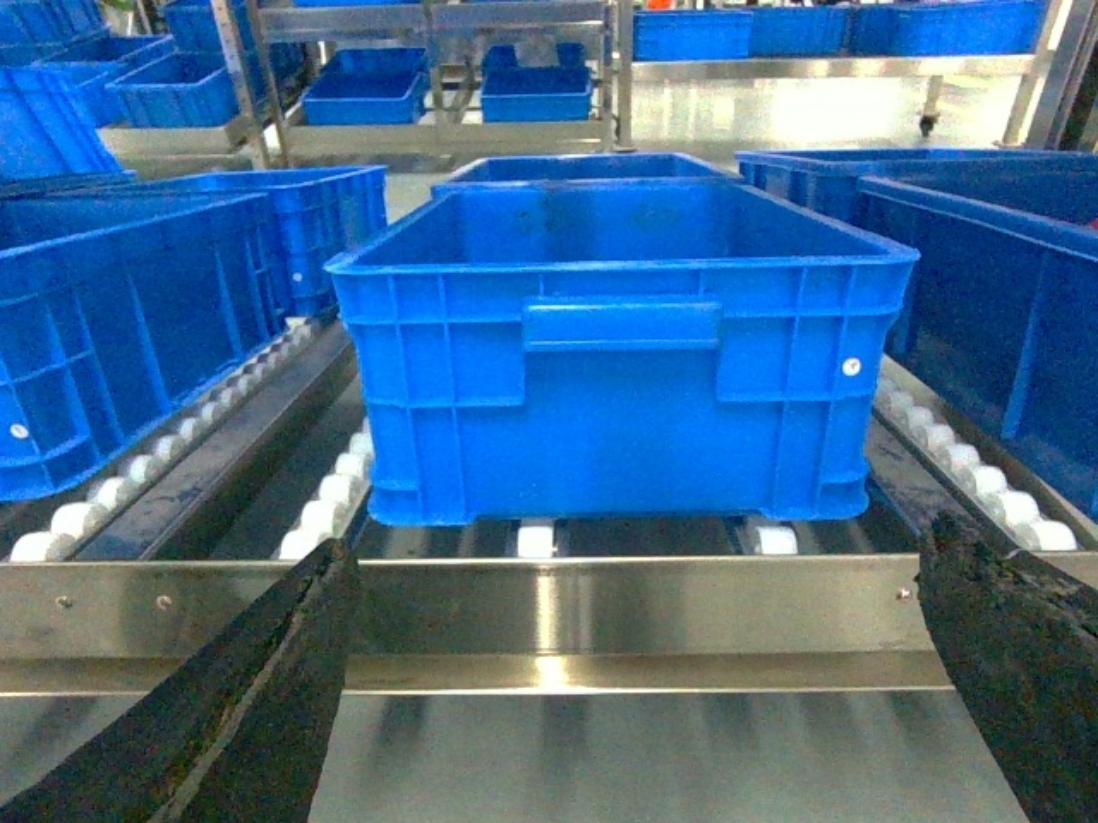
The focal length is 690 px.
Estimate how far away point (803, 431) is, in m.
0.40
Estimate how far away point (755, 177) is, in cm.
96.0
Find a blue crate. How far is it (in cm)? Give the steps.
Position in the image: (620, 347)
Edges: (359, 355), (880, 347)
Size in pixels = sqrt((880 - 359)^2 + (355 - 347)^2) = 521 px
Physical size ≈ 28.9 cm
Distance = focal length * physical size / size in pixels = 690 * 28.9 / 521 = 38.3 cm
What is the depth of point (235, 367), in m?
0.72
